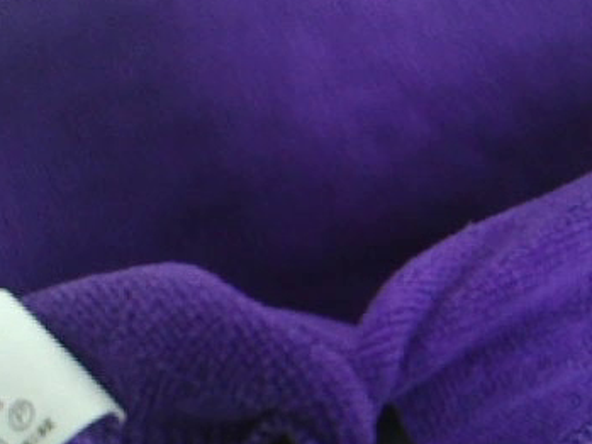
Prompt: distance camera pixel (x=416, y=222)
In mm, please.
Response: Close to 213 millimeters.

Prompt: Find the depth of pixel (x=565, y=82). In mm, please.
Response: Roughly 225 millimeters.

Prompt: I want to know how far pixel (x=216, y=90) is from the camera. In mm, please.
Response: 211 millimeters from the camera.

Prompt: what depth is pixel (x=240, y=80) at
In mm, please.
Response: 212 millimeters from the camera.

Prompt: Camera-to-pixel (x=318, y=87) range, in mm?
Response: Approximately 215 millimeters.

Prompt: Depth reading at pixel (x=326, y=127), in mm?
Response: Estimated at 214 millimeters.

Prompt: Depth to pixel (x=255, y=141), please. In mm, please.
Response: Roughly 210 millimeters from the viewpoint.

